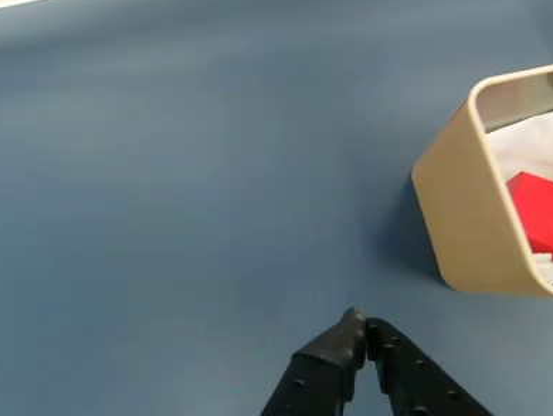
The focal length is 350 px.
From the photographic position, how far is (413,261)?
0.723ft

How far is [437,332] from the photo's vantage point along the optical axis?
0.211m

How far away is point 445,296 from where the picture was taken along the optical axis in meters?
0.214

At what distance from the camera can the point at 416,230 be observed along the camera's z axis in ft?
0.734

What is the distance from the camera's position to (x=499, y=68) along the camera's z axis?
23.6 cm

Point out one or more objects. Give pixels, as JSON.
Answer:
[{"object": "box", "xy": [465, 212]}, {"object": "cube", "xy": [548, 215]}]

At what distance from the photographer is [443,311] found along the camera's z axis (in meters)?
0.213

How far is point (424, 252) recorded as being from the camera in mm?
221
